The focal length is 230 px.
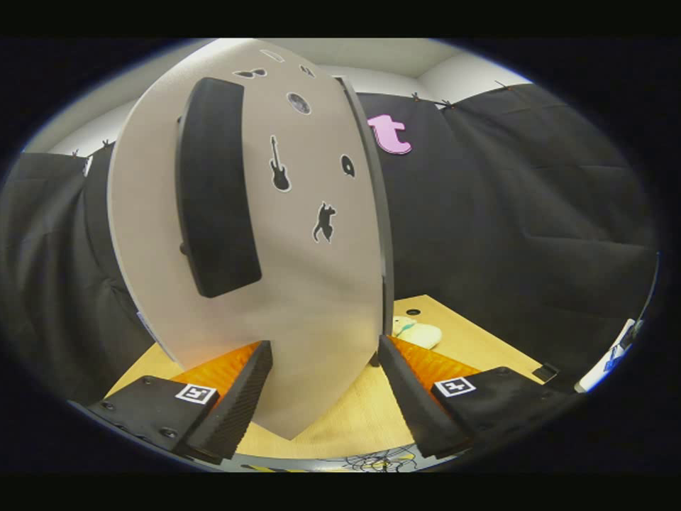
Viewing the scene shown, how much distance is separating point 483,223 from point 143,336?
1.698 meters

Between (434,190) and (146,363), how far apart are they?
1338 mm

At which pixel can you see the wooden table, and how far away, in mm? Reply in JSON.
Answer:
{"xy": [357, 419], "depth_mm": 347}

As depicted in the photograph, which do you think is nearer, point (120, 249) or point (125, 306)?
point (120, 249)

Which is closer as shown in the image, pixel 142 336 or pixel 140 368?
pixel 140 368

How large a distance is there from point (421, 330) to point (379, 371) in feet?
0.592

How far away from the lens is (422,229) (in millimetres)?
947

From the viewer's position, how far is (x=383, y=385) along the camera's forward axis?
44.4cm

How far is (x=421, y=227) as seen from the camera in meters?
0.946

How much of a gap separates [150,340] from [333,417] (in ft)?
3.156

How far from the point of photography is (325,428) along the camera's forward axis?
0.324 m

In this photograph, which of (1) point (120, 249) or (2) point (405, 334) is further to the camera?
(2) point (405, 334)

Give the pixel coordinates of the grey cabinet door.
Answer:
[294,284]

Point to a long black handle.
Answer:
(216, 191)

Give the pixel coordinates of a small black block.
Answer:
(545, 371)

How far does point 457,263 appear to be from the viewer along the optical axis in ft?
3.207

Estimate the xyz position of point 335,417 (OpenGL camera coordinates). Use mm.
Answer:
(-2, -366, -353)

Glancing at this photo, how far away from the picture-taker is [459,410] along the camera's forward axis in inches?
2.19

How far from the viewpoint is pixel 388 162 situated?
901 millimetres

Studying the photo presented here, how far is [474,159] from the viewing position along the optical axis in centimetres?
87.9

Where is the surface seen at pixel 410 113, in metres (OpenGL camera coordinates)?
(0.344, 0.763, -0.864)
